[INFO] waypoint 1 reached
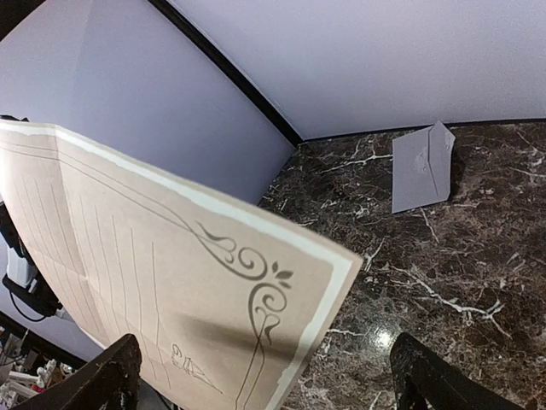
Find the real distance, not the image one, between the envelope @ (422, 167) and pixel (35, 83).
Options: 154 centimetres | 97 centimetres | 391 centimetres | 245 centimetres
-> 97 centimetres
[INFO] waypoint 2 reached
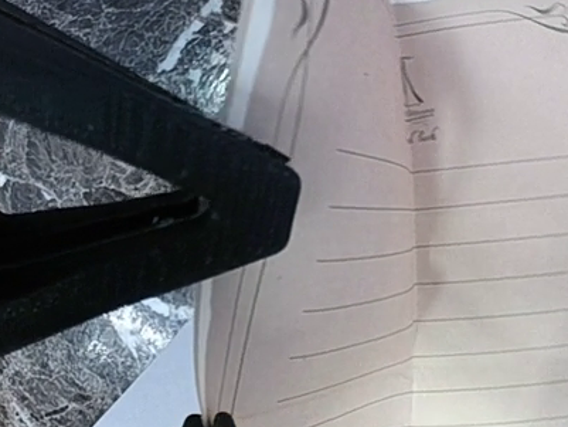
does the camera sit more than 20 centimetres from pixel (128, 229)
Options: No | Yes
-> No
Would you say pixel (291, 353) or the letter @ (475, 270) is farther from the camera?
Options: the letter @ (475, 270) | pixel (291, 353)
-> the letter @ (475, 270)
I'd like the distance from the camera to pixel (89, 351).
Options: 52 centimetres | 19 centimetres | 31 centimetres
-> 19 centimetres
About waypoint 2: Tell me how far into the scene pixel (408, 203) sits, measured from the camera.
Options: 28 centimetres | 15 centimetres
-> 15 centimetres
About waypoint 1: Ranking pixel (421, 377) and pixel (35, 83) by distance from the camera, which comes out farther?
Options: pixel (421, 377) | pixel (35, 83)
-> pixel (35, 83)
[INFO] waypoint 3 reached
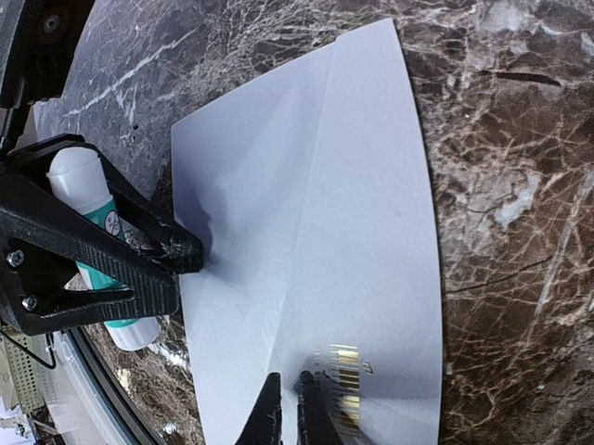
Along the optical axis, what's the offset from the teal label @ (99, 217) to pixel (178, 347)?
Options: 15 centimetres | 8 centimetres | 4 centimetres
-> 4 centimetres
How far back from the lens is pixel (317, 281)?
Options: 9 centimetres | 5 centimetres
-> 9 centimetres
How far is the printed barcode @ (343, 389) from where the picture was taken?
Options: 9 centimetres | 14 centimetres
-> 9 centimetres
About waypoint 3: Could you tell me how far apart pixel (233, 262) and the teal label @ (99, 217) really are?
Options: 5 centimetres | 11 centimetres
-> 5 centimetres
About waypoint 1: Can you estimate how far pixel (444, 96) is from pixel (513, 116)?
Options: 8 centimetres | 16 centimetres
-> 16 centimetres
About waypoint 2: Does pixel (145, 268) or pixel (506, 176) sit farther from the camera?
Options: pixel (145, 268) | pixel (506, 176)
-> pixel (506, 176)
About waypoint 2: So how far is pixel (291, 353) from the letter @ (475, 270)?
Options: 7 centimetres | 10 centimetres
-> 7 centimetres
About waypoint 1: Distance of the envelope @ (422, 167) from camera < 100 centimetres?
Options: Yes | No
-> Yes
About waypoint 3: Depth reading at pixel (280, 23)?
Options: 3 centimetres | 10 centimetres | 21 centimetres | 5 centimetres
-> 10 centimetres
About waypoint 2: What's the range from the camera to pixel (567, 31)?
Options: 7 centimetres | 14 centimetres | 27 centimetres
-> 14 centimetres
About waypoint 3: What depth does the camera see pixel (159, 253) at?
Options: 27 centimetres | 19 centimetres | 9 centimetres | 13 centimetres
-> 13 centimetres
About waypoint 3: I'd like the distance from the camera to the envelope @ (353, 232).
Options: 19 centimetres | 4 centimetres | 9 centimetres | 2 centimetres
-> 9 centimetres
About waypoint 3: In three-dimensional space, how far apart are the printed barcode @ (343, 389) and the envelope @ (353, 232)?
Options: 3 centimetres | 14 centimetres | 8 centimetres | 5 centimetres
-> 5 centimetres
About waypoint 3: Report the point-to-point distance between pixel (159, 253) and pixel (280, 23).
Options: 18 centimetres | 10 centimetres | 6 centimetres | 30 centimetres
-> 10 centimetres
